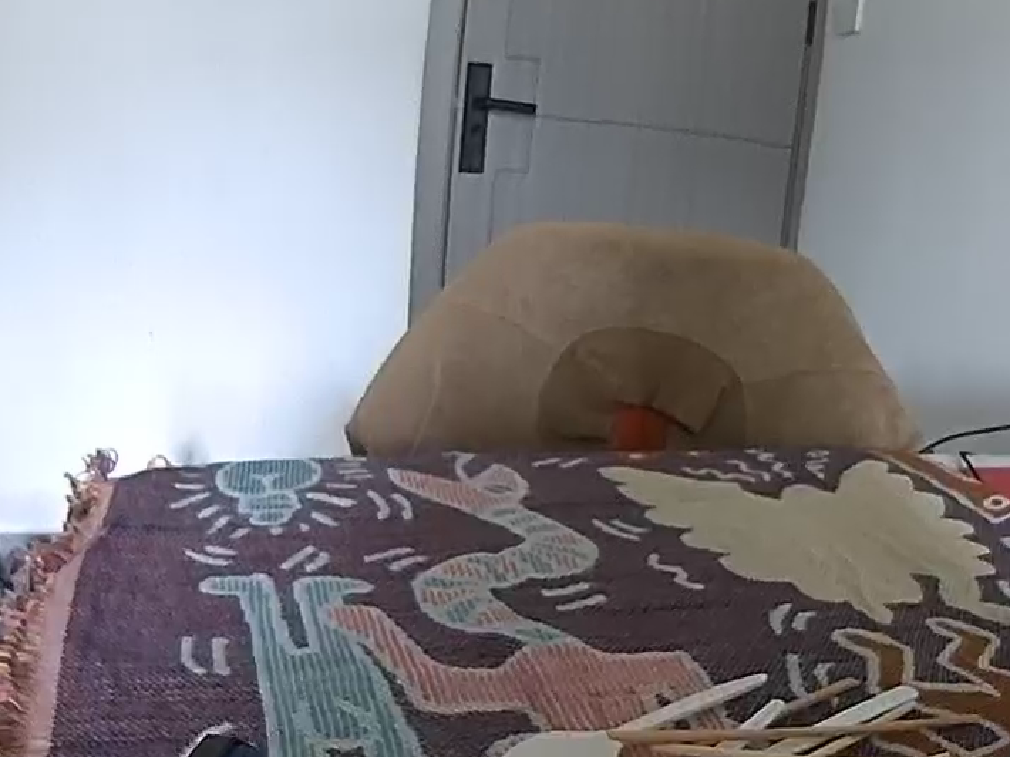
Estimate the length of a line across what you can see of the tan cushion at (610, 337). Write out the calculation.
Actual size ≈ 47.2 cm
Opposite edges: (400, 340), (861, 334)
Size in the image = √((861 − 400)² + (340 − 334)²) = 461 px
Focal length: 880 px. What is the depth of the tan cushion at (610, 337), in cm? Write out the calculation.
Depth = focal length × actual size ÷ size in the image = 880 × 47.2 ÷ 461 = 90.1 cm
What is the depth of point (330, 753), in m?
0.340
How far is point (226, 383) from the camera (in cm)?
172.1
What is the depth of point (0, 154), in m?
1.351
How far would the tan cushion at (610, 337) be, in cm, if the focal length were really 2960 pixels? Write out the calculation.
Depth = focal length × actual size ÷ size in the image = 2960 × 47.2 ÷ 461 = 303.1 cm
